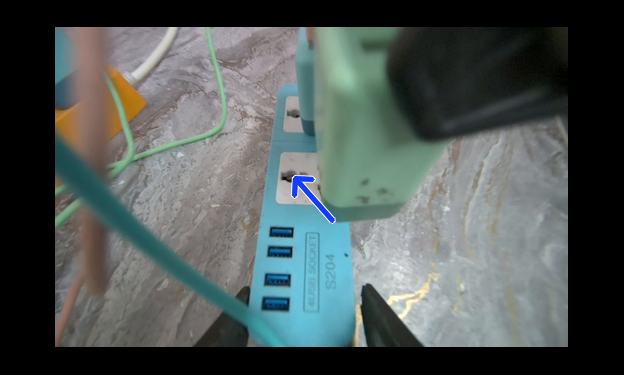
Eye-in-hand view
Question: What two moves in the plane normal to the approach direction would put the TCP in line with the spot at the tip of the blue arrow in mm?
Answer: Left 7mm / up 46mm.

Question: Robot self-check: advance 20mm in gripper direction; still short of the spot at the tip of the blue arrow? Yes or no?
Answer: Yes.

